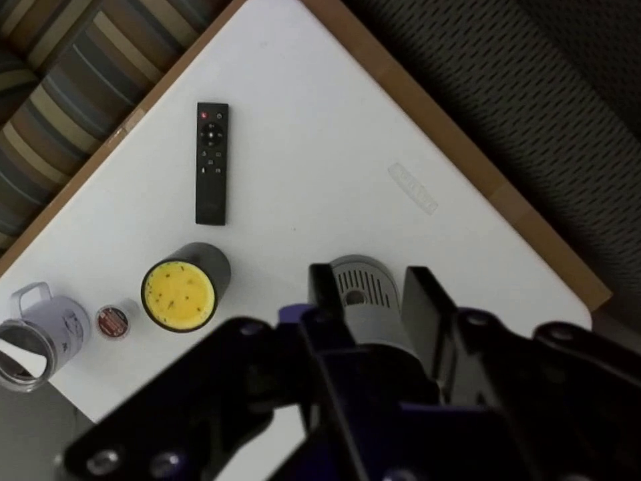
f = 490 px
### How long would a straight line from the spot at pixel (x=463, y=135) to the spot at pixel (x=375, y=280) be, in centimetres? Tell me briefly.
From the spot at pixel (x=463, y=135) to the spot at pixel (x=375, y=280) it is 22.3 centimetres.

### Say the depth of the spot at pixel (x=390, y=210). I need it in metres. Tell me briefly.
In this image, the depth of the spot at pixel (x=390, y=210) is roughly 0.623 metres.

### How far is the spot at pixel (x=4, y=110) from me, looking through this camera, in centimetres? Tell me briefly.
The distance between the lens and the spot at pixel (x=4, y=110) is 72.1 centimetres.

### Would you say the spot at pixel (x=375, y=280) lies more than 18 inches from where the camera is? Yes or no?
yes

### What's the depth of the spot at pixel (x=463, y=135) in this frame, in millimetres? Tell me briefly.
The spot at pixel (x=463, y=135) is at a depth of 644 millimetres.

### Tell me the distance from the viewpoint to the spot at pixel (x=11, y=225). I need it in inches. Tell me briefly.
The depth of the spot at pixel (x=11, y=225) is 27.0 inches.

